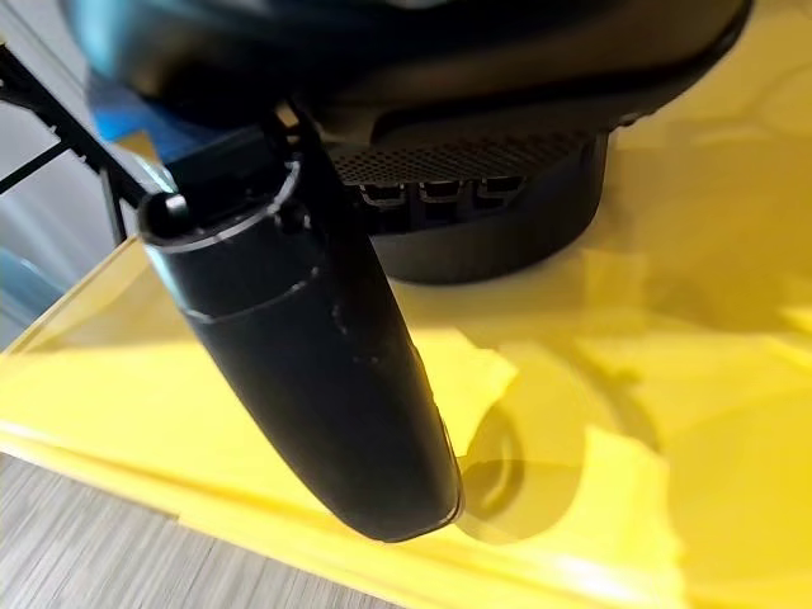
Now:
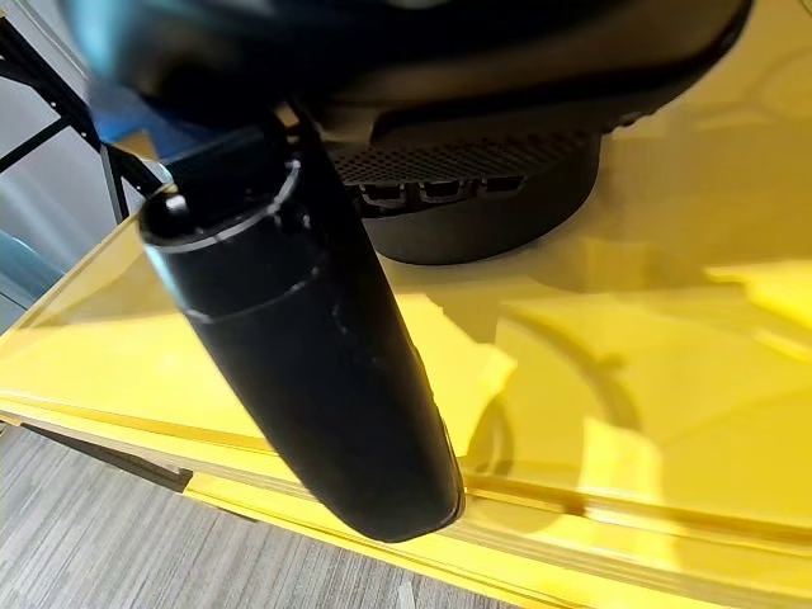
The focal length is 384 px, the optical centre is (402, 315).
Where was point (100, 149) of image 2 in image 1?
[100, 171]
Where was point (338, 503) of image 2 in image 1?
on the gripper
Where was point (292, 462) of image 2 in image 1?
on the gripper
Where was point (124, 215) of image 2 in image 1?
[123, 237]
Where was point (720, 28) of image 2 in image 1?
on the gripper
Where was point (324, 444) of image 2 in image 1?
on the gripper
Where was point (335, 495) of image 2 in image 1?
on the gripper
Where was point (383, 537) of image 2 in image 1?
on the gripper
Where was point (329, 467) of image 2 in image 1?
on the gripper
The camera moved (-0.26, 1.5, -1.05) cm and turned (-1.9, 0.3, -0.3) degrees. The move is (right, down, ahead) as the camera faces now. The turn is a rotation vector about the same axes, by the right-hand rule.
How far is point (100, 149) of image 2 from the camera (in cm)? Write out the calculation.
In image 1: (100, 171)
Lens distortion: small
Without the rotation = (100, 171) rotated by (1.9, -0.3, 0.3) degrees = (93, 154)
Shift in x = 93 - 100 = -7 px, too small to triangulate
Depth by eye ~ 72.6 cm
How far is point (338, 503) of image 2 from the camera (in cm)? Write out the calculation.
In image 1: it moves with the camera, so can't triangulate
Depth by eye ~ 7.3 cm
